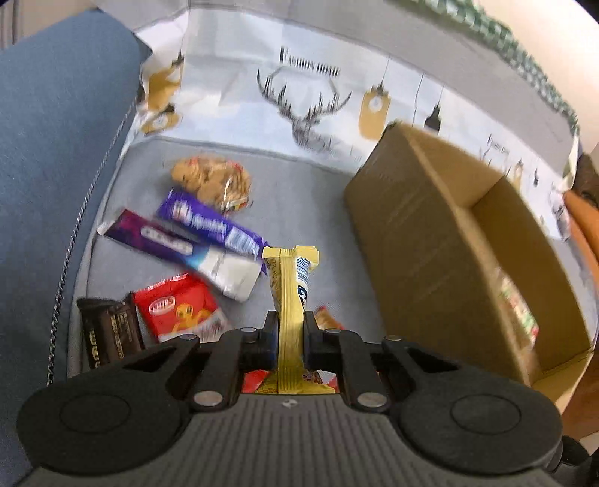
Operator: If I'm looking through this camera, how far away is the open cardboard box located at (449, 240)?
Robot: 204 mm
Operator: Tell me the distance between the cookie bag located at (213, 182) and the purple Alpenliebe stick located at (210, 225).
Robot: 43 mm
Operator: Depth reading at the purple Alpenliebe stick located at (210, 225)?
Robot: 246 mm
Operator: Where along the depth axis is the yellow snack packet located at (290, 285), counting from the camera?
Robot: 141 mm
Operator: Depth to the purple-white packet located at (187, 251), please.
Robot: 230 mm
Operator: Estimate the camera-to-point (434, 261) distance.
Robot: 218 mm
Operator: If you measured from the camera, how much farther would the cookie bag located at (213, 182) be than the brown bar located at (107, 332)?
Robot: 89 mm
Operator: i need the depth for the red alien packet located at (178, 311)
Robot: 206 mm
